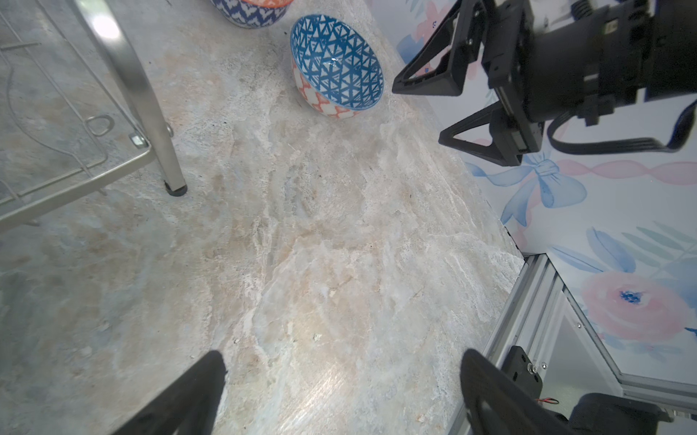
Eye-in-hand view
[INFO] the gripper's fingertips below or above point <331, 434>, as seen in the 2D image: above
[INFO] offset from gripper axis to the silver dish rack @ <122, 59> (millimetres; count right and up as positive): [-97, 100]
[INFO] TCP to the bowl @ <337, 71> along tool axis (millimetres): 316
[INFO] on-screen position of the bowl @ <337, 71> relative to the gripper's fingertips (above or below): above
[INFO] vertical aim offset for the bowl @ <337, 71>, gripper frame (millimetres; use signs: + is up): 111
